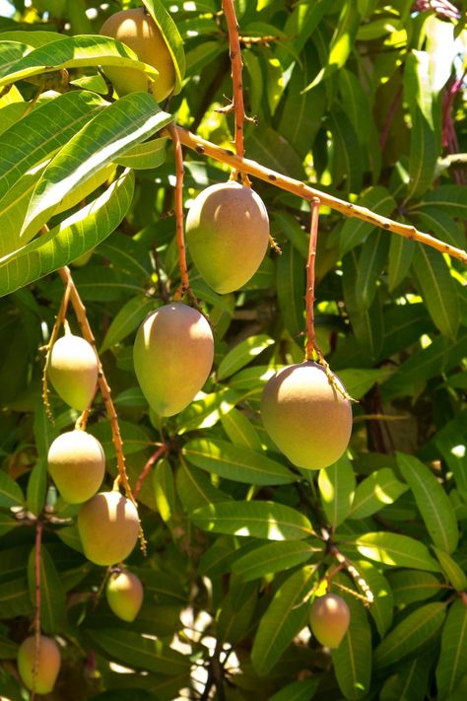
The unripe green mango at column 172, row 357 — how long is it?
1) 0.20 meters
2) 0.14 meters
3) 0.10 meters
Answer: 3)
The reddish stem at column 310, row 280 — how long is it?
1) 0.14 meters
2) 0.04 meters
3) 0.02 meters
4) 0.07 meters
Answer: 1)
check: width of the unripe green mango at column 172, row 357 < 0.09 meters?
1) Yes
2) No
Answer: 1)
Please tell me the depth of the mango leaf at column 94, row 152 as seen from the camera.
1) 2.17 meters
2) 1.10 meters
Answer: 2)
